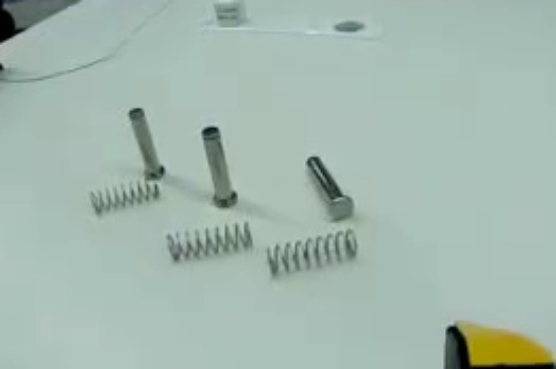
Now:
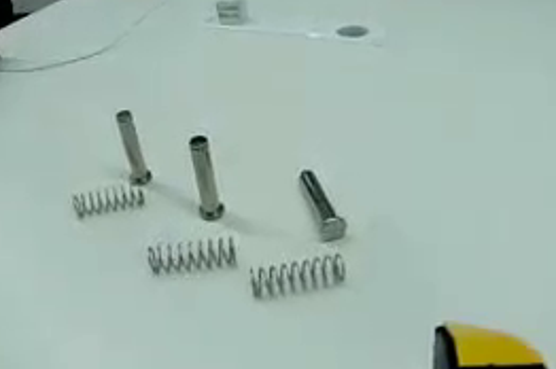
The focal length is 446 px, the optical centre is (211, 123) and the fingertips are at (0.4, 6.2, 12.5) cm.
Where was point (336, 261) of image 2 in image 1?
[348, 237]
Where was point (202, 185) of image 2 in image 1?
[215, 173]
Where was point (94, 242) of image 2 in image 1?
[108, 236]
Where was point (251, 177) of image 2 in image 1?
[261, 166]
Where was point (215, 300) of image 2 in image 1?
[229, 284]
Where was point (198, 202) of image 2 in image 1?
[212, 191]
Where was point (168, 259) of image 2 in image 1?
[187, 245]
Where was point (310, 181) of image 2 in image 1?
[317, 166]
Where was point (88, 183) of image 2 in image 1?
[104, 180]
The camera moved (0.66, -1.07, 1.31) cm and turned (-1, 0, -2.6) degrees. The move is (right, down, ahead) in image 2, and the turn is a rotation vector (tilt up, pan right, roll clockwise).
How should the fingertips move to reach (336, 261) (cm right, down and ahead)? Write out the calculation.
Same point in image 1: (348, 237)
Lens distortion: too large to triangulate
Depth by eye: about 22.8 cm
Right of the camera: about 6.8 cm
Down from the camera: about 7.5 cm
Offset = (right, down, depth) - fingertips = (6.8, 7.5, 22.8) - (0.4, 6.2, 12.5) = (6.4, 1.3, 10.3) cm
Between the fingers? no
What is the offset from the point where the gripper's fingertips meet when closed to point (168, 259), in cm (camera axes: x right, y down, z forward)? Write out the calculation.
Same point in image 1: (187, 245)
Lens distortion: small
Corrected for the turn = (187, 245) rotated by (1, 0, 2.6) degrees = (182, 235)
Parallax in y = 235 - 259 = -24 px
Pixels from centre = 235 - 123 = 112 px
Depth = (focal length * move down - pixels from centre * move ahead) / parallax = (446 * (-1.07) - 112 * 1.31) / (-24) = (-477.22 - 146.72) / (-24) = -623.94 / (-24) = 26.0 cm
Right of the camera: about -2.6 cm
Down from the camera: about 8.2 cm
Offset = (right, down, depth) - fingertips = (-2.6, 8.2, 26.0) - (0.4, 6.2, 12.5) = (-3.0, 2.0, 13.5) cm
Between the fingers? no
